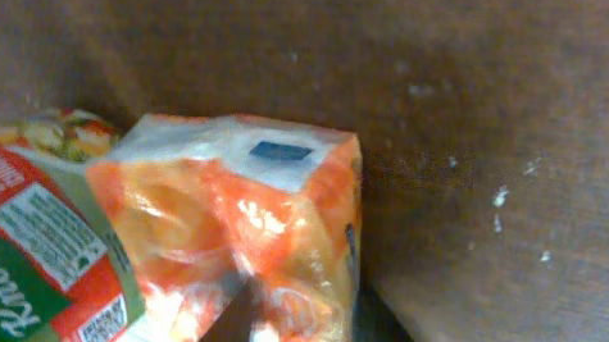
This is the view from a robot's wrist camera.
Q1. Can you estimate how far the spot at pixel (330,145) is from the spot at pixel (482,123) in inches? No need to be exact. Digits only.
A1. 1

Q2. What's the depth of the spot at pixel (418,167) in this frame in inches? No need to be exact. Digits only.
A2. 3

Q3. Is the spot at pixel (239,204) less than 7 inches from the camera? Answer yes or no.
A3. yes

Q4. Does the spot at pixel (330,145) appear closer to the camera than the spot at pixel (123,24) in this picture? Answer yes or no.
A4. yes

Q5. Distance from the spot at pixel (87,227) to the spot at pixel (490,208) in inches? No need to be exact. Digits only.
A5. 3

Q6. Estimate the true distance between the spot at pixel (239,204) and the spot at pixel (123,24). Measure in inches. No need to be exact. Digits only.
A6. 2

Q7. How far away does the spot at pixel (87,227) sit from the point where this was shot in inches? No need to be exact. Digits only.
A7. 4

